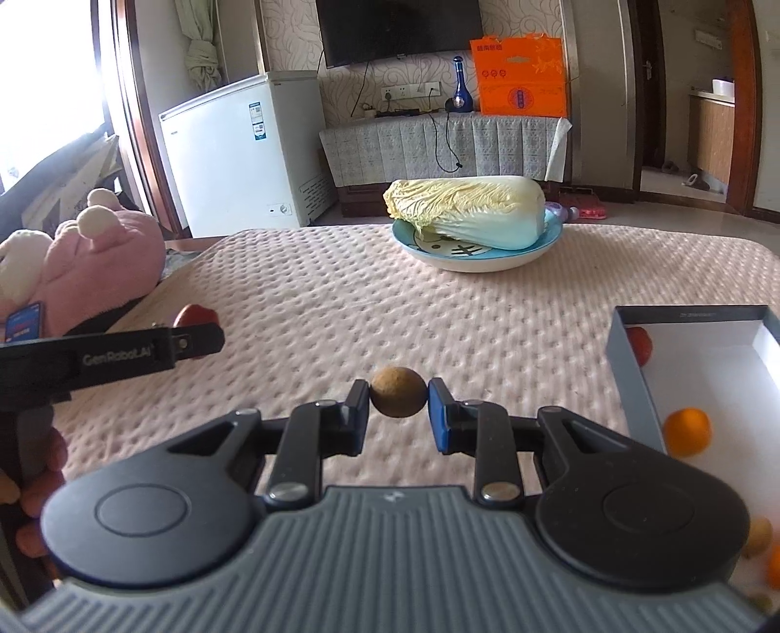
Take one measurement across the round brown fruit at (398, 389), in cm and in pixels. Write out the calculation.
Real size: about 2.0 cm
Edge pixels: (398, 366), (398, 418)
Apparent size = 418 - 366 = 52 px
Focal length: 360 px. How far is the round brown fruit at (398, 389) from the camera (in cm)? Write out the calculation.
Distance from the camera = focal length * real size / apparent size = 360 * 2.0 / 52 = 13.8 cm
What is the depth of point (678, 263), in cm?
33.9
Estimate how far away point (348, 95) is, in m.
1.930
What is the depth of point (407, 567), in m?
0.040
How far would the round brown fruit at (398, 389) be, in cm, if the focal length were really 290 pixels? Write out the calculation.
Distance from the camera = focal length * real size / apparent size = 290 * 2.0 / 52 = 11.2 cm
